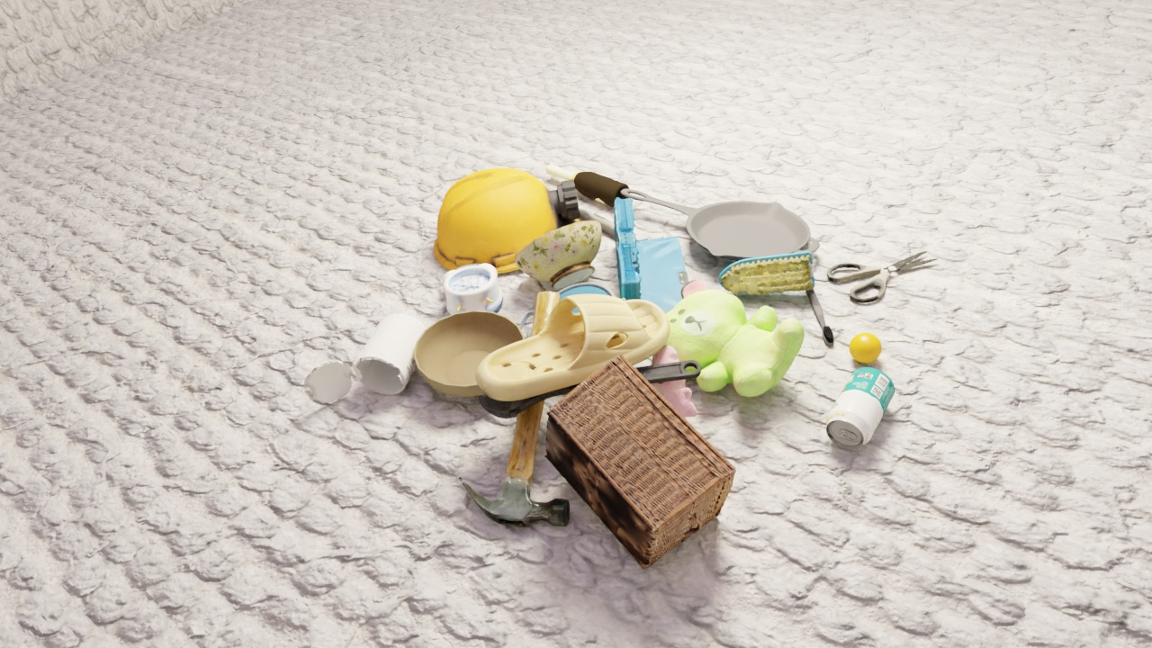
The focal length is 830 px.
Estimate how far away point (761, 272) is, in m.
1.188
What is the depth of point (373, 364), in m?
1.108
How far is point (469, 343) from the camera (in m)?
1.116
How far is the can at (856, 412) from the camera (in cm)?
99.1
